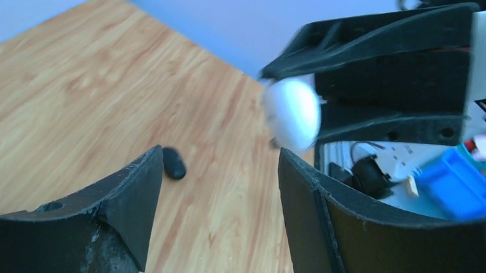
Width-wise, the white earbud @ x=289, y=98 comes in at 3.1 cm.
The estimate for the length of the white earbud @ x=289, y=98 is 4.4 cm.
